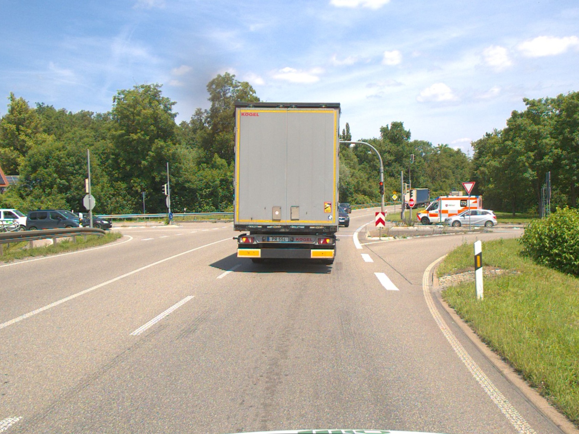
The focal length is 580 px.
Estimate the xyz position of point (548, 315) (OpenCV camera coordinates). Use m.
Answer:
(3.54, 1.29, 7.87)

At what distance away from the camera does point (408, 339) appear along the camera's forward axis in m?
7.11

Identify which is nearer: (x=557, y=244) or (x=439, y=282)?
(x=439, y=282)

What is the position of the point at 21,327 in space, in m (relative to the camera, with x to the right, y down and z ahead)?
(-3.48, 1.37, 7.77)

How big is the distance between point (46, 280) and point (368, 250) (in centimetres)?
1314

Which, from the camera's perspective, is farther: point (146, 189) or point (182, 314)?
point (146, 189)

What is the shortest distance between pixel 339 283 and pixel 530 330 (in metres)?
6.80

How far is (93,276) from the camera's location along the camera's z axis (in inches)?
532

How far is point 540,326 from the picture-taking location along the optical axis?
24.1 feet

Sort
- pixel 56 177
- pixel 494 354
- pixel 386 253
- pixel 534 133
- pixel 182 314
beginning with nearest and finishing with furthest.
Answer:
pixel 494 354, pixel 182 314, pixel 386 253, pixel 534 133, pixel 56 177

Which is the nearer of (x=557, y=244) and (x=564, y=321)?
(x=564, y=321)

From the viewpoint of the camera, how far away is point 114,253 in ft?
66.5

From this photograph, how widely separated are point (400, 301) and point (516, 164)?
54.1 m

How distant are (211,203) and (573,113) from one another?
41781 mm

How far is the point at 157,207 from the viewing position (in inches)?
2684

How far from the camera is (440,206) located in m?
55.2

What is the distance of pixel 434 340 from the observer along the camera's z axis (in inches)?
276

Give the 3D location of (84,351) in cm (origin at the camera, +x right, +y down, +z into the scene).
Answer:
(-225, 141, 652)

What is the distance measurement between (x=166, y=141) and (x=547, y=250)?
191 feet

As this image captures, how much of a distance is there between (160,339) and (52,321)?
210 cm

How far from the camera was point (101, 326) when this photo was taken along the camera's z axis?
791 centimetres

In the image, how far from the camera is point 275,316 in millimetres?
8691

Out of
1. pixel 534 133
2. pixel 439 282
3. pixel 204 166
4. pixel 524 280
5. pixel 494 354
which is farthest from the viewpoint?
pixel 204 166
